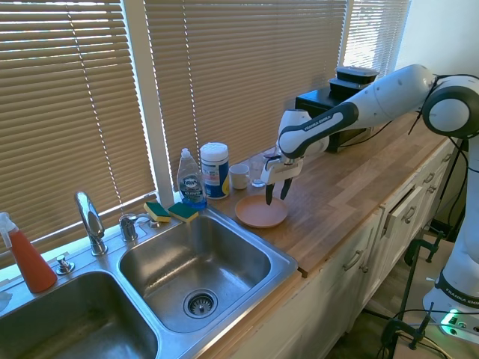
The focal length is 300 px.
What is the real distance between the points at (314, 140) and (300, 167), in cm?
29.8
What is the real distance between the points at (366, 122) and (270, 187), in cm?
40.3
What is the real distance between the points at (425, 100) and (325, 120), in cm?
22.9
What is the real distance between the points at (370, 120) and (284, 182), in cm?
43.8
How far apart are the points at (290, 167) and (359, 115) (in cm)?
36.2
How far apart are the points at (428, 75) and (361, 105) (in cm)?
15.3
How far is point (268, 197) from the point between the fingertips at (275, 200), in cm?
5.8
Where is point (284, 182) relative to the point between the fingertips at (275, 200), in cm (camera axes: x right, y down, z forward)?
3.5, -6.8, 0.3
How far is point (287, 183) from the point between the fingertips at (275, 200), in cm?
7.7
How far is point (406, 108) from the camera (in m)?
0.721
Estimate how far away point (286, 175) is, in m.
1.085
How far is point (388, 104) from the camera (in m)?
0.727
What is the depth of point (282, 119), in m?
1.001
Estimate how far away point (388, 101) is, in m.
0.724
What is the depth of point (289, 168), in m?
1.082
